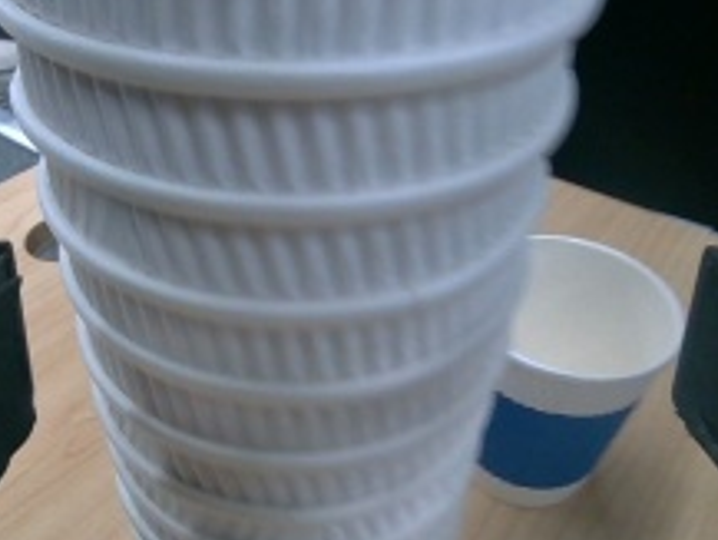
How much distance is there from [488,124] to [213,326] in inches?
1.59

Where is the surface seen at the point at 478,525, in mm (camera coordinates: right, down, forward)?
(48, 104, 296)

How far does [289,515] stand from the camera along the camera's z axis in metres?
0.11

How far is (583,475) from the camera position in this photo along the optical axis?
293 millimetres

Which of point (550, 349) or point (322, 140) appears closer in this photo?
point (322, 140)

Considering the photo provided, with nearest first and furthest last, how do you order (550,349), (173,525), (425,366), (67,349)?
(425,366) → (173,525) → (550,349) → (67,349)

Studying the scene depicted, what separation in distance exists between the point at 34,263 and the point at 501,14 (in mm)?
391

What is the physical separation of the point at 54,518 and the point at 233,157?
26.3cm

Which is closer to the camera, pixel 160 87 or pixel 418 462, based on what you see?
pixel 160 87

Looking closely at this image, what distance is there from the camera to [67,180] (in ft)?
0.28

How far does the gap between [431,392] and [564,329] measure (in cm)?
20.3

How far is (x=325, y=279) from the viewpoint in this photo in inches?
3.28

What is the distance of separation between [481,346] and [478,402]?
17 millimetres

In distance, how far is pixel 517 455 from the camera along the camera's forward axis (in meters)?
0.28

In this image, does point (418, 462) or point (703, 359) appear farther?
point (418, 462)

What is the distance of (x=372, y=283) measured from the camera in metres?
0.09

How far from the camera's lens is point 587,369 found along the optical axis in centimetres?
29.1

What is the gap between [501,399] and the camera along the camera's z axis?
0.26m

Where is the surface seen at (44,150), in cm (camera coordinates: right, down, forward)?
(-3.8, -1.4, 8.4)

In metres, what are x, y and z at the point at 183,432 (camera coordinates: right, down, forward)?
(-0.026, 0.024, 0.104)

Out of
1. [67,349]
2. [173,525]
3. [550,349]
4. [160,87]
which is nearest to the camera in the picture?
[160,87]

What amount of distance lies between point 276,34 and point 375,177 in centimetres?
1.8

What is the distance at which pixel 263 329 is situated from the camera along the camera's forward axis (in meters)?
0.09
